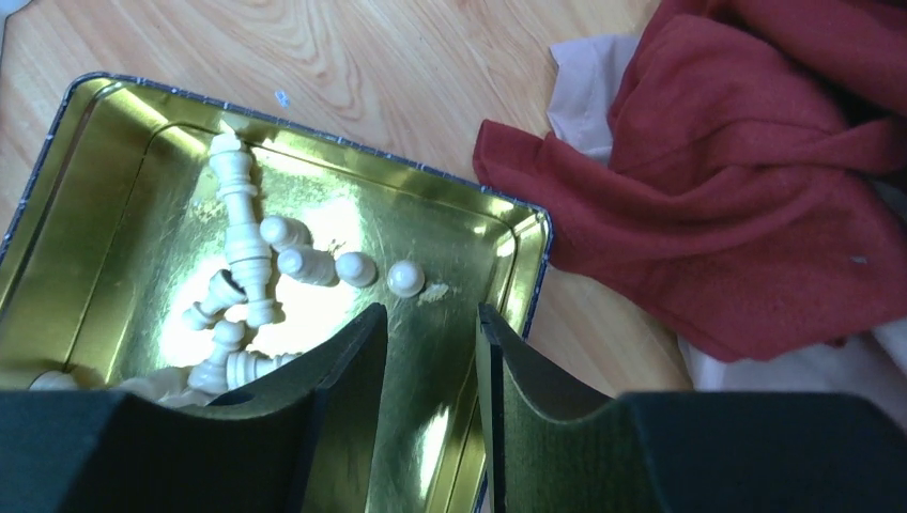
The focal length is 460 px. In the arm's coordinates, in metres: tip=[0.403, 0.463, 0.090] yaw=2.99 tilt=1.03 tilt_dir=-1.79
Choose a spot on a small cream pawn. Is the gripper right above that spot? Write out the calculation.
Small cream pawn: pixel (404, 275)
Where the gripper would land: (423, 318)
Gap right in the picture: about -0.008 m
Gap up in the picture: about 0.017 m
Picture right, in the arm's axes = (cos(yaw), sin(yaw)) = (cos(2.99), sin(2.99)) = (-0.989, 0.151)
Picture up, in the arm's axes = (-sin(yaw), cos(yaw)) = (-0.151, -0.989)
Move = gap right * picture right + gap up * picture up = -0.008 * (-0.989, 0.151) + 0.017 * (-0.151, -0.989) = (0.005, -0.018) m
Goal = tip + move = (0.403, 0.463) + (0.005, -0.018) = (0.408, 0.445) m
Distance to move = sqrt(0.005^2 + (-0.018)^2) = 0.019 m
Lined up (within 0.02 m)? 0.019 < 0.02, so yes
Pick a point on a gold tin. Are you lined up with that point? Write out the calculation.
Gold tin: pixel (111, 255)
Where the gripper would land: (423, 318)
Gap right in the picture: about -0.129 m
Gap up in the picture: about 0.025 m
Picture right, in the arm's axes = (cos(yaw), sin(yaw)) = (cos(2.99), sin(2.99)) = (-0.989, 0.151)
Picture up, in the arm's axes = (-sin(yaw), cos(yaw)) = (-0.151, -0.989)
Move = gap right * picture right + gap up * picture up = -0.129 * (-0.989, 0.151) + 0.025 * (-0.151, -0.989) = (0.124, -0.044) m
Goal = tip + move = (0.403, 0.463) + (0.124, -0.044) = (0.527, 0.419) m
Distance to move = sqrt(0.124^2 + (-0.044)^2) = 0.132 m
Lined up (within 0.02 m)? 0.132 >= 0.02, so no
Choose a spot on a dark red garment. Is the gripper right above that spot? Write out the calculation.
Dark red garment: pixel (728, 224)
Where the gripper would land: (423, 318)
Gap right in the picture: about 0.091 m
Gap up in the picture: about 0.027 m
Picture right, in the arm's axes = (cos(yaw), sin(yaw)) = (cos(2.99), sin(2.99)) = (-0.989, 0.151)
Picture up, in the arm's axes = (-sin(yaw), cos(yaw)) = (-0.151, -0.989)
Move = gap right * picture right + gap up * picture up = 0.091 * (-0.989, 0.151) + 0.027 * (-0.151, -0.989) = (-0.094, -0.013) m
Goal = tip + move = (0.403, 0.463) + (-0.094, -0.013) = (0.309, 0.450) m
Distance to move = sqrt((-0.094)^2 + (-0.013)^2) = 0.095 m
Lined up (within 0.02 m)? 0.095 >= 0.02, so no
